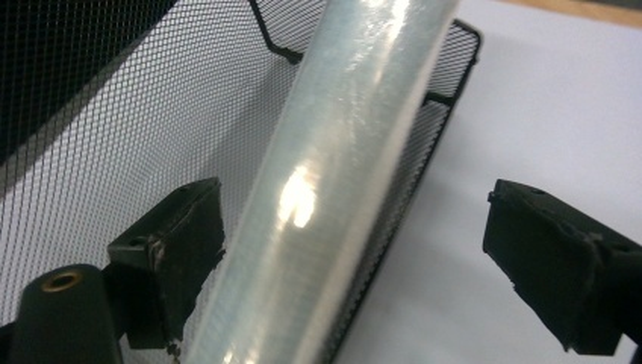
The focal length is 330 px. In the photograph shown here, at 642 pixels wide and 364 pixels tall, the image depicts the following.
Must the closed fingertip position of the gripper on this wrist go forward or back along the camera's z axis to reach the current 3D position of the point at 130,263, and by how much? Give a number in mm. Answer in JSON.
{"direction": "back", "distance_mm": 53}

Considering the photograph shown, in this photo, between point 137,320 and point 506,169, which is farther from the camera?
point 506,169

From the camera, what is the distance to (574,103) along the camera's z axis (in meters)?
0.23

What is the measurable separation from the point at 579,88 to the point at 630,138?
0.156 ft

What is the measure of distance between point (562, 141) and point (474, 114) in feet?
0.20

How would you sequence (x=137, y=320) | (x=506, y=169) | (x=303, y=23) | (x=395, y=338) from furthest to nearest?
1. (x=303, y=23)
2. (x=506, y=169)
3. (x=395, y=338)
4. (x=137, y=320)

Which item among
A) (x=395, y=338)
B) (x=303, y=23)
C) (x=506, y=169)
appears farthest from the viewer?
(x=303, y=23)

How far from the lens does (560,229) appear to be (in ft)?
0.21

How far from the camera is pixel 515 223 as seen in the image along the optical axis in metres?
0.07

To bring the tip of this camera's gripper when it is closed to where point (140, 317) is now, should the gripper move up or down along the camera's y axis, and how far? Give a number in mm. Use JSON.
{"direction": "down", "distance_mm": 20}

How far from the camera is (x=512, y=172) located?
224 millimetres

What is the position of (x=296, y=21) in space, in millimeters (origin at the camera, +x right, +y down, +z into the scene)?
(-19, -127, 260)

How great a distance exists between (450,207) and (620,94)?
14.8cm

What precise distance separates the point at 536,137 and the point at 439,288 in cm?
12.8

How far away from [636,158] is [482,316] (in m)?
0.15

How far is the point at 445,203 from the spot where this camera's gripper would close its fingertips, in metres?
0.13

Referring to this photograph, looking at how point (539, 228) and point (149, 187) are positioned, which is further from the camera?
point (149, 187)

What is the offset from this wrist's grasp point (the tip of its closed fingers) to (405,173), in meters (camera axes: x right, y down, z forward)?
(0.051, -0.012, 0.121)

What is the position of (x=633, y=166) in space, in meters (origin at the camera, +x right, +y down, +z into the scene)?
(0.203, -0.010, 0.212)

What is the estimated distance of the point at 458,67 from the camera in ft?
0.69

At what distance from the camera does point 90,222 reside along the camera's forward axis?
0.26 metres

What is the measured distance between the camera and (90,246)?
0.828 ft

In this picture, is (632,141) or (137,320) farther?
(632,141)

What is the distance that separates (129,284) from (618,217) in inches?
10.29

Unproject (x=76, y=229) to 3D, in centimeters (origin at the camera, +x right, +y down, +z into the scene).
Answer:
(-18.9, 3.7, 25.3)

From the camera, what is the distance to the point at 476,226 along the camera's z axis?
0.21 metres

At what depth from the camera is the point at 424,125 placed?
248 millimetres
